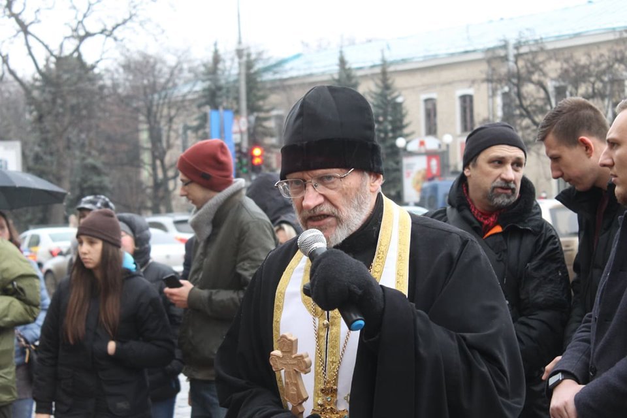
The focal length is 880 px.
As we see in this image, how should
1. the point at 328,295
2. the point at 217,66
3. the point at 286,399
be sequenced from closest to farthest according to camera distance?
the point at 328,295 < the point at 286,399 < the point at 217,66

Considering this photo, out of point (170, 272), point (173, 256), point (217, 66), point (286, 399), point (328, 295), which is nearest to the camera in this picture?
point (328, 295)

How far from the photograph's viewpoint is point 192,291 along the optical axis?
4.96m

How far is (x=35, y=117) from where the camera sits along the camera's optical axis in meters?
40.0

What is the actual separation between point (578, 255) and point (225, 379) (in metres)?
1.92

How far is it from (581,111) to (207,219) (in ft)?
7.27

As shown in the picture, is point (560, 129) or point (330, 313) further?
point (560, 129)

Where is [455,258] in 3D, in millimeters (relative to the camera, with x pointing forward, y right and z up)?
(2740, 445, -156)

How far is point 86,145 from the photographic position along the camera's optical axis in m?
46.6

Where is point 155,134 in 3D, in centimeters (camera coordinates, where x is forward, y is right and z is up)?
(4678, -847, 400)

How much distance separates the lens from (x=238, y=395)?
116 inches

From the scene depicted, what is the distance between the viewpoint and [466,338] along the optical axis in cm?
257

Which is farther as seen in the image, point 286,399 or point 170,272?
point 170,272

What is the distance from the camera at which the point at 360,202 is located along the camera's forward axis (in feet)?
9.31

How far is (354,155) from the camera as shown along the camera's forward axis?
2.83m

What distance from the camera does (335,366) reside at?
9.16 feet

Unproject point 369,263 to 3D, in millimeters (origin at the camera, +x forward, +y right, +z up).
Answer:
(2850, 182, -178)

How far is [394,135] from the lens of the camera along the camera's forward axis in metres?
45.0

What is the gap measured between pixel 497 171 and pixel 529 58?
1025 inches

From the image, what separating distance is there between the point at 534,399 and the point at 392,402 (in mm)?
1866

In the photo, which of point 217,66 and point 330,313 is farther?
point 217,66

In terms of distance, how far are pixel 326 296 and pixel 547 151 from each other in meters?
2.23

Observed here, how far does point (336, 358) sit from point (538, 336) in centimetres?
156
